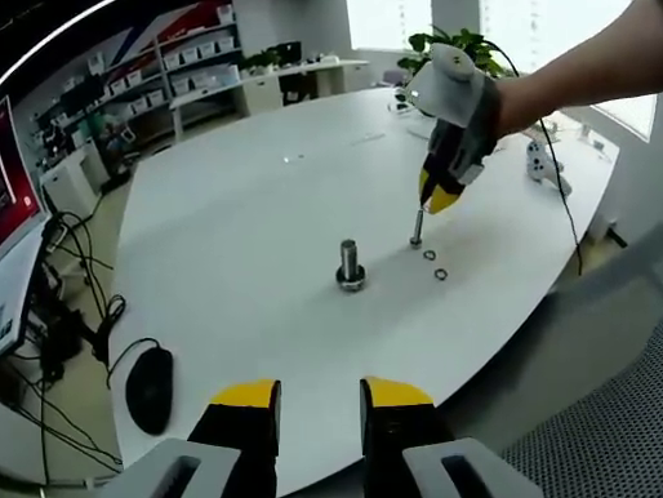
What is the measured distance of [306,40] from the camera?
3750 mm

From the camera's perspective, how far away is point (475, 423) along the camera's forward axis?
21.4 centimetres

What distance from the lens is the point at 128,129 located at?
318.3cm

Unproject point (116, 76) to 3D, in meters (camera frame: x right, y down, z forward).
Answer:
(-3.699, -3.137, 2.958)

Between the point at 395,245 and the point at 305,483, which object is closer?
the point at 305,483

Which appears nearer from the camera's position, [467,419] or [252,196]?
[467,419]

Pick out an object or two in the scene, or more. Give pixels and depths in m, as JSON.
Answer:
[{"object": "black computer mouse", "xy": [150, 386], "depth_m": 0.232}]

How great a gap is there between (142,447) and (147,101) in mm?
5264

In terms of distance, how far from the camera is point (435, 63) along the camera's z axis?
0.614 ft

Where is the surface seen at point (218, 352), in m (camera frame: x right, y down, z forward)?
(-0.135, 0.125, 0.293)

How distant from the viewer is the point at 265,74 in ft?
8.838

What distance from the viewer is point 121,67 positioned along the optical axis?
292.6 cm

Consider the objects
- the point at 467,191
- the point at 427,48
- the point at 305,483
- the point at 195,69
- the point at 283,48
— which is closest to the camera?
the point at 305,483

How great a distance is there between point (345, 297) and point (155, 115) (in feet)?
16.830

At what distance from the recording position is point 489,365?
0.850ft

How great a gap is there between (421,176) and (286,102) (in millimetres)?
3304

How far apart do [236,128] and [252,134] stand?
0.539ft

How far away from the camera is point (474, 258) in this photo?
0.365 metres
